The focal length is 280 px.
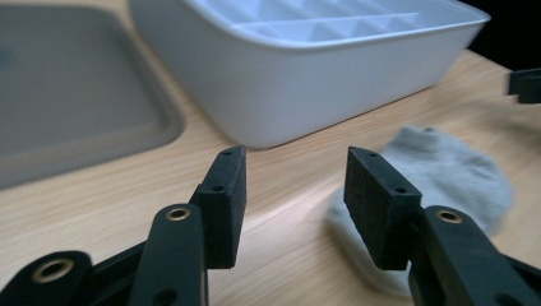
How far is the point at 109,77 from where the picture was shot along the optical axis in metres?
0.21

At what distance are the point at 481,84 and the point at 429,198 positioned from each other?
29.3 centimetres

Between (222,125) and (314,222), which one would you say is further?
(222,125)

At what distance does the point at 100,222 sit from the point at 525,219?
0.27 metres

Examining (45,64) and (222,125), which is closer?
(222,125)

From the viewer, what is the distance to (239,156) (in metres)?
0.10

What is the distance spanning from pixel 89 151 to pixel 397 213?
0.525 ft

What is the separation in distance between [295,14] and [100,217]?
0.778 ft

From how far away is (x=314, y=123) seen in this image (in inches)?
7.80

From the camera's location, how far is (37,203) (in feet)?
0.42

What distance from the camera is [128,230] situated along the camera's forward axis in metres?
0.13

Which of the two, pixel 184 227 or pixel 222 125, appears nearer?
pixel 184 227

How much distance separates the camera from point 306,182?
0.17 meters

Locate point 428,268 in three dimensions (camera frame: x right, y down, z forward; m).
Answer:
(0.039, 0.029, 0.068)

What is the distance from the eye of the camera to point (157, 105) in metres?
0.20

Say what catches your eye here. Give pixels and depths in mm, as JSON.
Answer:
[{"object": "sock", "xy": [440, 172], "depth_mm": 176}]

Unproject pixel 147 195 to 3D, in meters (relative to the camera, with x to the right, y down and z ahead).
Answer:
(-0.064, 0.023, 0.144)

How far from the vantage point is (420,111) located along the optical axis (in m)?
0.28
